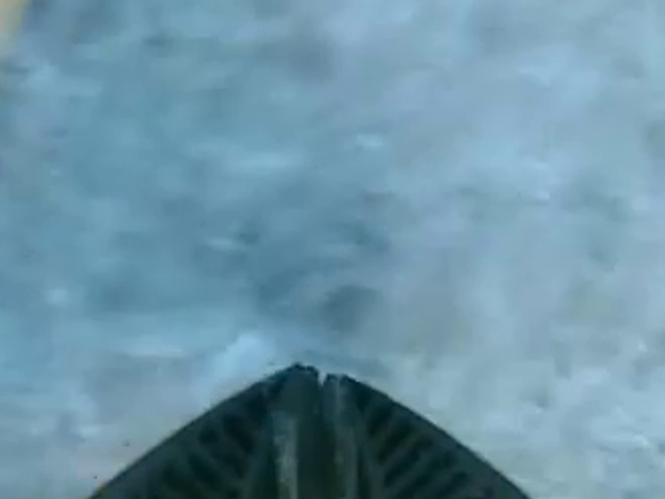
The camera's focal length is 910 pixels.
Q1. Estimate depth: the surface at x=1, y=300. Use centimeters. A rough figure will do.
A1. The surface at x=1, y=300 has a depth from the camera of 13 cm.

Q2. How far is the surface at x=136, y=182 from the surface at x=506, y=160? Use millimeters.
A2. The real-world distance between the surface at x=136, y=182 and the surface at x=506, y=160 is approximately 50 mm.

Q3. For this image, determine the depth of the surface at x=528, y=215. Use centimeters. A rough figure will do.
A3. The distance between the lens and the surface at x=528, y=215 is 12 cm.

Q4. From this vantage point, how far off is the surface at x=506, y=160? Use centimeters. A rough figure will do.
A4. The camera sees the surface at x=506, y=160 at a depth of 12 cm.

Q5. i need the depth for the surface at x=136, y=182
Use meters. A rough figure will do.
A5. The distance from the camera to the surface at x=136, y=182 is 0.12 m.

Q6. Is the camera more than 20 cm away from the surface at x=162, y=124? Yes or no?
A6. no

